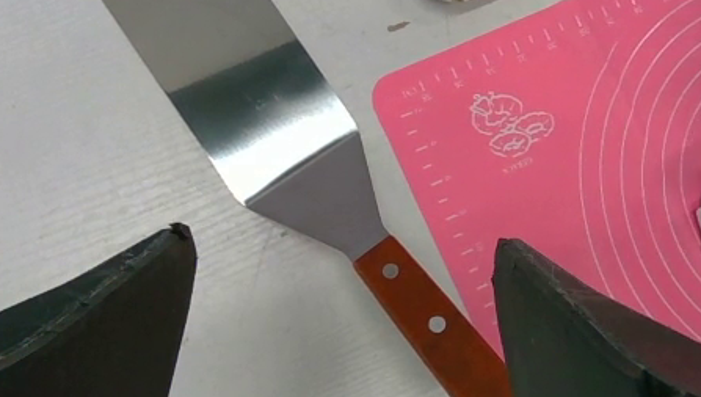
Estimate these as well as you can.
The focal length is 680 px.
1. Point [424, 281] is how far from the camera (cm)? Answer in JSON.
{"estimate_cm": 28.6}
2. Not the pixel distance, the real one: how far is point [447, 154] from point [424, 281] (cm)? Answer in JSON.
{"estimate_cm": 9.0}
3. Judging from the image, how far is point [464, 295] from point [555, 240] (cm)? Answer in JSON.
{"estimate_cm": 5.7}
4. i need the depth for point [464, 295]
Measure in cm. Answer in JSON.
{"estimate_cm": 34.7}
5. Checking: how far is point [593, 228] from point [477, 7] (cm)? Answer in JSON.
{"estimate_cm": 13.3}
6. For this image, determine the depth of point [555, 240]. Measure in cm. Answer in JSON.
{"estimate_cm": 35.5}
